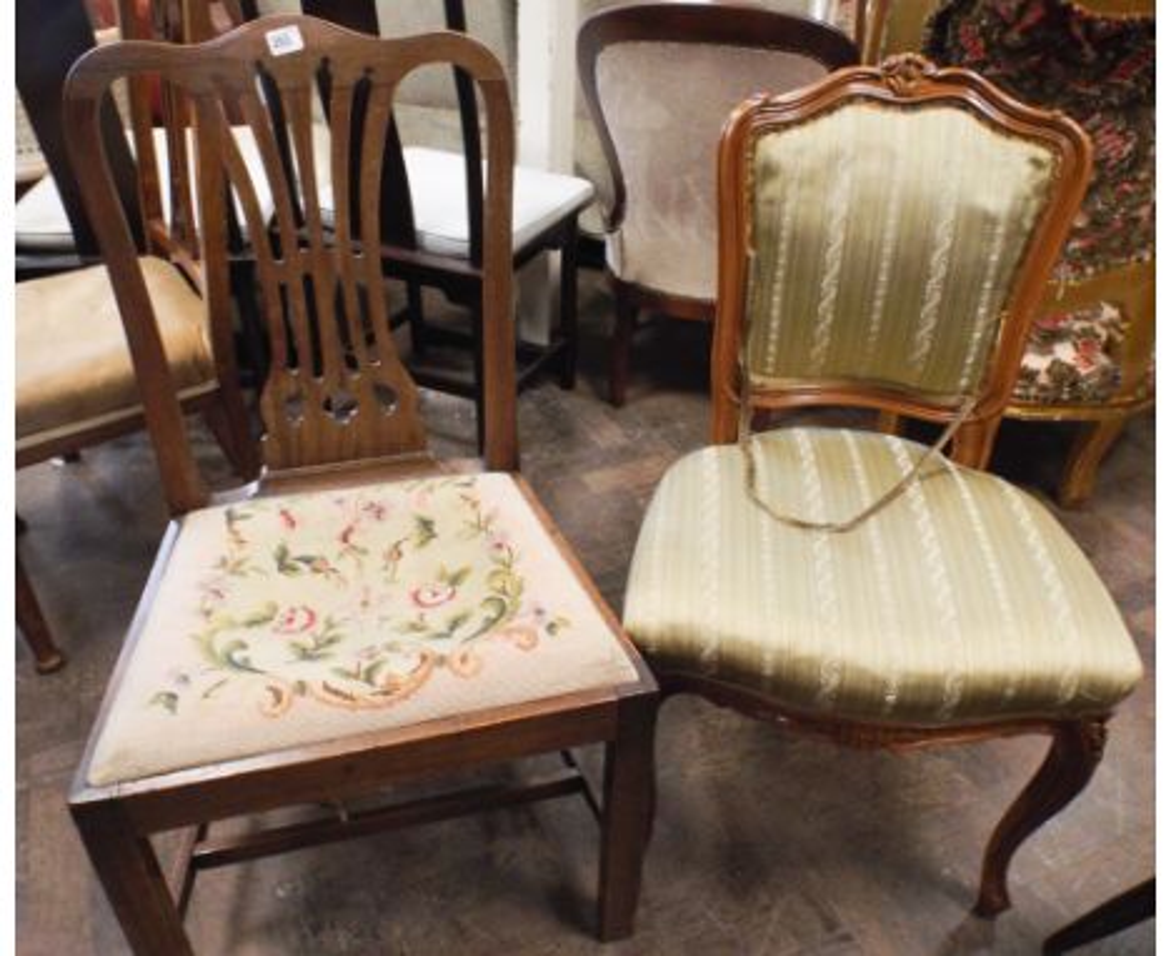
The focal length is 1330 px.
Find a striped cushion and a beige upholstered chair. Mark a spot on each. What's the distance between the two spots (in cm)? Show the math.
Striped cushion: pixel (871, 589), depth ≈ 127.3 cm
Beige upholstered chair: pixel (834, 514), depth ≈ 137.0 cm
Offset across the image ≈ 7.2 cm
Depth offset = 137.0 − 127.3 = 9.7 cm
Total distance = √(offset across the image² + depth offset²) = √(7.2² + 9.7²) = 12.1 cm
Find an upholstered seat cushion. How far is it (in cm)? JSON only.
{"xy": [351, 624], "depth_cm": 121.9}
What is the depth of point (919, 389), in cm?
145.5
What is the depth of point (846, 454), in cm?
146.5
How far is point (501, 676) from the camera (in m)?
1.17
